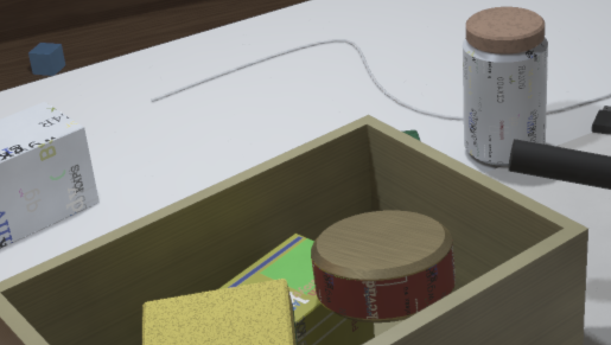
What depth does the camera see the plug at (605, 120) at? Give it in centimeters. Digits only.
101.6
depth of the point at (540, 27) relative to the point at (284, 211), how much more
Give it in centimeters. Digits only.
13.1
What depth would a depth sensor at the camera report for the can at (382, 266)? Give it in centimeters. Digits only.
66.5
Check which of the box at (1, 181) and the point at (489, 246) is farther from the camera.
box at (1, 181)
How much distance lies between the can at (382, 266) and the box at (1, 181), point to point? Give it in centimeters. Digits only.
38.1
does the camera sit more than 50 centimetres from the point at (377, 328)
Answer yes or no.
yes
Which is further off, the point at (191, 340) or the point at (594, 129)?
point at (594, 129)
